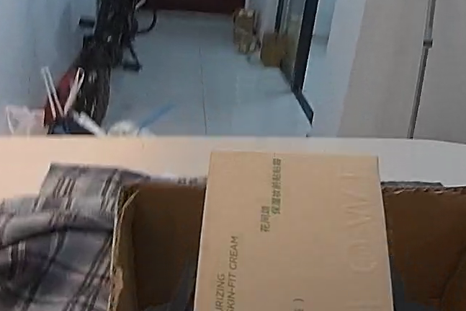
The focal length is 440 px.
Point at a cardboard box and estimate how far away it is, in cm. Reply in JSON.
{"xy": [292, 290], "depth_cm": 8.8}
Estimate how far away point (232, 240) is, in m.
0.094
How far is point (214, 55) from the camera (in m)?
2.997
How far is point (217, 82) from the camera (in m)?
2.578
